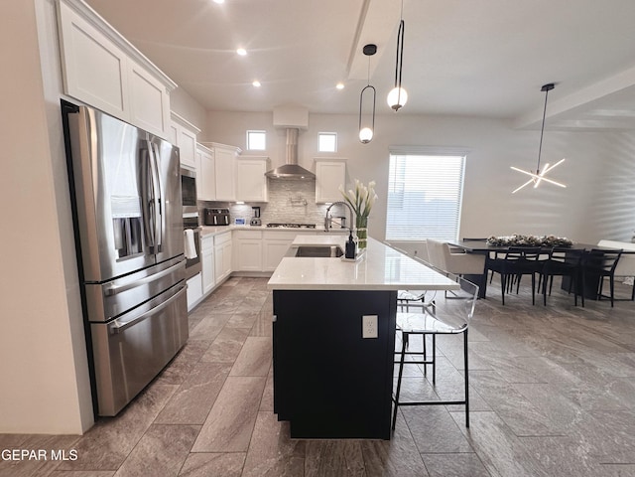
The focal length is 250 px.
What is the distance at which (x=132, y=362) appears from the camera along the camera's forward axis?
5.64 ft

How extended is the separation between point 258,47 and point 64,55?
2.04m

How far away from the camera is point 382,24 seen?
7.24 feet

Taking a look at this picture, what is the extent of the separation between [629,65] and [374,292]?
4.54 m

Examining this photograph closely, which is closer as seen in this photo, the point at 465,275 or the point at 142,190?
the point at 142,190

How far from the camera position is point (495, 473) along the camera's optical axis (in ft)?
4.33

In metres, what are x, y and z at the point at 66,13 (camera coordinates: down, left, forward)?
(-1.19, 1.33, 1.35)

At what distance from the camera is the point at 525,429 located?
1592 mm

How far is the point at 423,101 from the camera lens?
14.3ft

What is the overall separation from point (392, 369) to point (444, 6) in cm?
292

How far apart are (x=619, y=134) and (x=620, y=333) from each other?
480cm

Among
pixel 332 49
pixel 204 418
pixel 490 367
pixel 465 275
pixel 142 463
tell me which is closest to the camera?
pixel 142 463

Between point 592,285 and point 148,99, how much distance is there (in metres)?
6.18

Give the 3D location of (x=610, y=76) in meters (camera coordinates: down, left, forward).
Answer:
(-2.14, -3.86, 3.34)

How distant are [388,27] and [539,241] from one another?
146 inches

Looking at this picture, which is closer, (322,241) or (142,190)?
(142,190)

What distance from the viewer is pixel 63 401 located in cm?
148

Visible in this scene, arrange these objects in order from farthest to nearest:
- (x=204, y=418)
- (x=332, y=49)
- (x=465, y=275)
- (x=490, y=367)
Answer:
(x=465, y=275), (x=332, y=49), (x=490, y=367), (x=204, y=418)

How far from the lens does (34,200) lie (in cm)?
133

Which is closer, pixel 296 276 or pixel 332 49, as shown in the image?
pixel 296 276

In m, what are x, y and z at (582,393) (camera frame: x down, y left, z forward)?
(1.17, -2.01, 1.92)

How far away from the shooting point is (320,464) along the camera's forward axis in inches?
52.8

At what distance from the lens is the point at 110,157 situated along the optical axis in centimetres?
151
